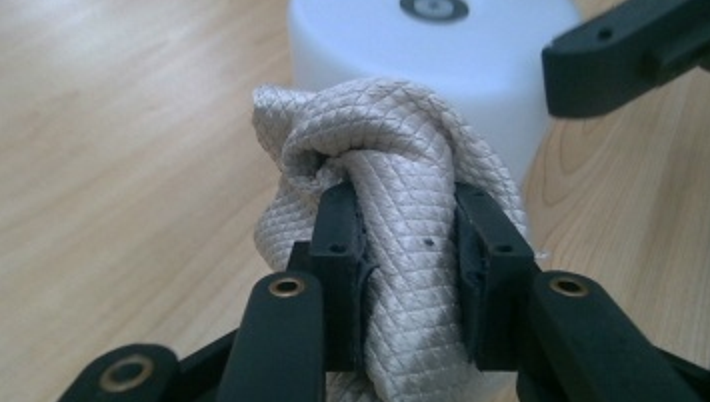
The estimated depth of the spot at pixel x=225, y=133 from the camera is 26 cm.
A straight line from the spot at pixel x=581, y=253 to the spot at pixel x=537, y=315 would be 17 cm long.
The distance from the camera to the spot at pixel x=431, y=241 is 9 cm.
